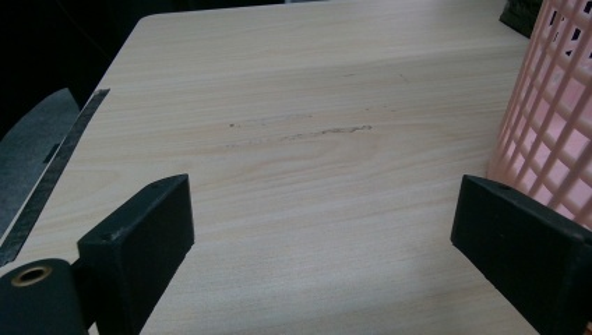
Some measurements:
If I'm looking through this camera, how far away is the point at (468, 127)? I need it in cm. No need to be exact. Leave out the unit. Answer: 21
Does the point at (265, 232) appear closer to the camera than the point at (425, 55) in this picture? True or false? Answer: true
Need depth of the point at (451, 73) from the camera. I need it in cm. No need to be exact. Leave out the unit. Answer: 28
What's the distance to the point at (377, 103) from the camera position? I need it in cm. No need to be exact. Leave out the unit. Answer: 24
